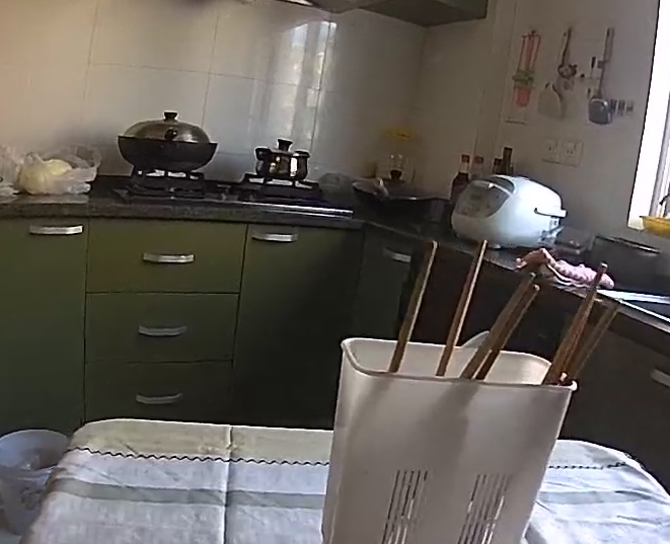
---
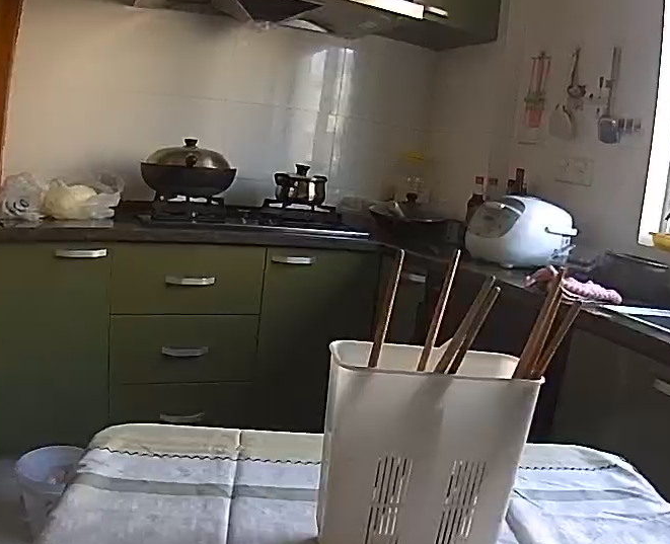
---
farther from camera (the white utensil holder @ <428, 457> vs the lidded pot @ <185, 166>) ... The lidded pot.
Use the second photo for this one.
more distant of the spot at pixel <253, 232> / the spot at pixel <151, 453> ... The spot at pixel <253, 232>.
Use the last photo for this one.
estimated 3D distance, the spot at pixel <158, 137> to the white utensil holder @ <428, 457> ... 2.06 m.
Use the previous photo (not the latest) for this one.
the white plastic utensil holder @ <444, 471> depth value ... 0.36 m.
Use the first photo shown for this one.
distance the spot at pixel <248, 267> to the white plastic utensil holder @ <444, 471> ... 1.56 m.
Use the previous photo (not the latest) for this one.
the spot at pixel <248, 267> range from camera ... 1.88 m.
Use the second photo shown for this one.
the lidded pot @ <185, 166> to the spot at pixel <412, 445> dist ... 1.67 m.
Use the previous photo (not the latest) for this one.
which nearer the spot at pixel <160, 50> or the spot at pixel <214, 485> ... The spot at pixel <214, 485>.
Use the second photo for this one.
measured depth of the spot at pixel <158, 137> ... 2.23 m.
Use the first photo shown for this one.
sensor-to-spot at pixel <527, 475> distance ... 0.37 m.
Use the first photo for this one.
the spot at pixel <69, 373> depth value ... 1.71 m.
